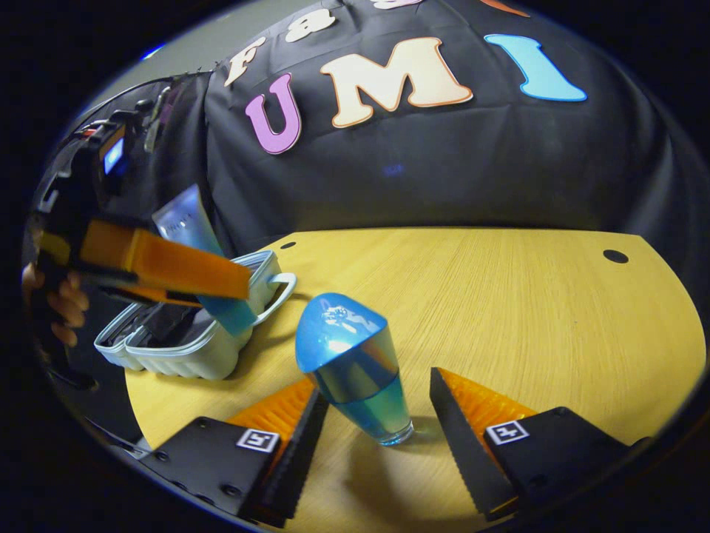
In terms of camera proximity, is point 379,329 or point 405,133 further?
point 405,133

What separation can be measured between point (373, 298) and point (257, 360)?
0.191 meters

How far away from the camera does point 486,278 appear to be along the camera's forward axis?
0.301 meters

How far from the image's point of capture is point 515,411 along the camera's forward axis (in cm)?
6.8

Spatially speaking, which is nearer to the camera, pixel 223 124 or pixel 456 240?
pixel 456 240

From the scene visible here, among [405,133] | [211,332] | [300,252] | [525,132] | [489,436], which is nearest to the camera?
[489,436]

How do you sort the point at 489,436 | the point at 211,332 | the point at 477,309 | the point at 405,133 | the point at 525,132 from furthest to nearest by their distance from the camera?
the point at 405,133 → the point at 525,132 → the point at 477,309 → the point at 211,332 → the point at 489,436

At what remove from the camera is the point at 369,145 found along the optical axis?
1.691 ft

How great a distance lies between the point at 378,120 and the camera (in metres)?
0.465

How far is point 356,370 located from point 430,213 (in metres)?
0.531

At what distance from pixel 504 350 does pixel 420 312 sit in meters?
0.119

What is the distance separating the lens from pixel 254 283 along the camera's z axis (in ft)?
1.103

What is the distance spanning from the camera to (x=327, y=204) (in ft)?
2.259

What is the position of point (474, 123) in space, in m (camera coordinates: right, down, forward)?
(0.242, -0.349, 0.364)

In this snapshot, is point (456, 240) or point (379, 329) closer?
point (379, 329)

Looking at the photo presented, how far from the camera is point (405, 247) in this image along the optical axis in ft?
1.556

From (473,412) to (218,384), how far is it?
29.9cm

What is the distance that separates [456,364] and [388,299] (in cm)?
15.3

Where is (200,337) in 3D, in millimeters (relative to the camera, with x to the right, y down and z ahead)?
(-167, 83, 202)

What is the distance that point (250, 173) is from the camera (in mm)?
788

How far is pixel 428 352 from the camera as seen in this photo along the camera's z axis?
0.709 ft

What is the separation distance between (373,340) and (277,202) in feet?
2.709

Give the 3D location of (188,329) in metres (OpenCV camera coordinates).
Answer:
(-0.325, 0.131, 0.356)
